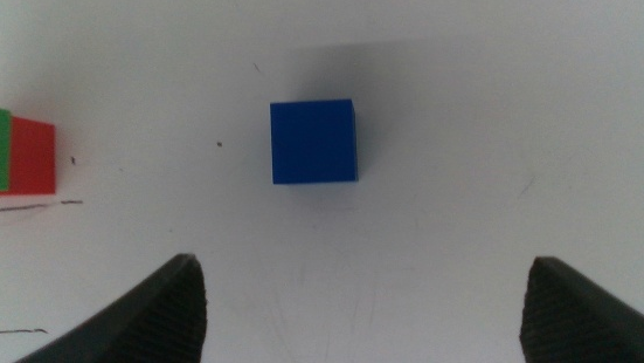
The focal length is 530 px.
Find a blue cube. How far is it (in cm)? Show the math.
Pixel: (313, 124)
Opposite edges: (271, 143), (355, 140)
Size in the image = √((355 − 271)² + (143 − 140)²) = 84 px
True size ≈ 5.0 cm
Distance from the camera = focal length × true size ÷ size in the image = 530 × 5.0 ÷ 84 = 31.5 cm
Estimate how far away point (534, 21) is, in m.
0.358
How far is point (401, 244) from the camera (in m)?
0.356
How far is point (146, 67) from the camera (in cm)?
37.8
